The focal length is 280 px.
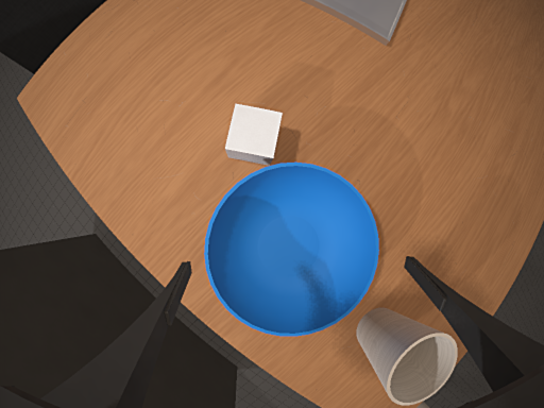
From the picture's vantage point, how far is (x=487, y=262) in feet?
0.948

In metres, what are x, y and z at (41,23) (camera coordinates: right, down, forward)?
(-0.450, -0.353, 0.327)

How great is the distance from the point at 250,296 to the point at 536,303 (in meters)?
1.849

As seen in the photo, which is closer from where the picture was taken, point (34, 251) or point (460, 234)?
point (460, 234)

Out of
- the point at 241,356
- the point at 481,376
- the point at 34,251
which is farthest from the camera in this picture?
the point at 481,376

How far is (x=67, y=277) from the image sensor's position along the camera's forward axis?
56.1 centimetres

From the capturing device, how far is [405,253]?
0.277 m

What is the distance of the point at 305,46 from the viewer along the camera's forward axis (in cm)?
27.1

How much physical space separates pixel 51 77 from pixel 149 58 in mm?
142

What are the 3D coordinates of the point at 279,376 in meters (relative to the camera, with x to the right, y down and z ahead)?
(0.009, 0.189, 0.264)

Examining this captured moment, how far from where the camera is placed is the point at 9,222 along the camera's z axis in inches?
32.46

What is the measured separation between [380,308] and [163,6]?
43.0 centimetres

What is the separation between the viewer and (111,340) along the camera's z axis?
52.7 cm

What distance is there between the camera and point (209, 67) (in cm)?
26.3

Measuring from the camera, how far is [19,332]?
12.45 inches

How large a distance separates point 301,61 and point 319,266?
8.46 inches

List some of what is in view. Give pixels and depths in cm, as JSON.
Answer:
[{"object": "bowl", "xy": [291, 249], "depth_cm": 26.3}, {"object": "cube", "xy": [253, 134], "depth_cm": 22.5}, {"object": "cup", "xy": [418, 364], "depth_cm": 21.4}]

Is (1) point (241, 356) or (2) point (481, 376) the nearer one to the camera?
(1) point (241, 356)
